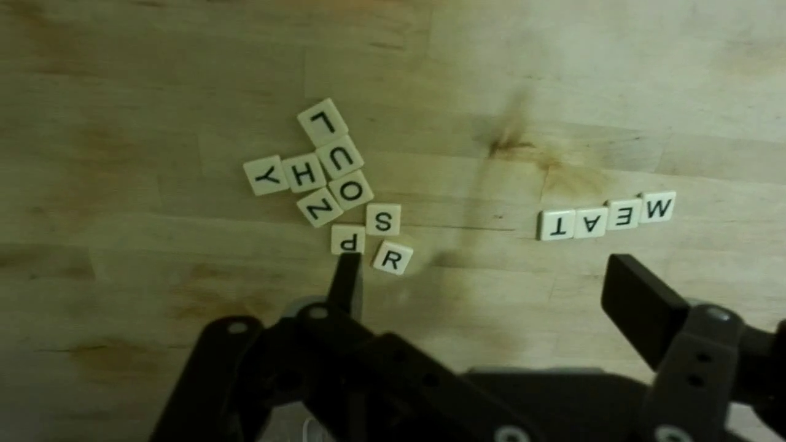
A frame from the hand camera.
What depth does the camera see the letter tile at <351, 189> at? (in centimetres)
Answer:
23.6
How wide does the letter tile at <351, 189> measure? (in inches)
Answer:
0.8
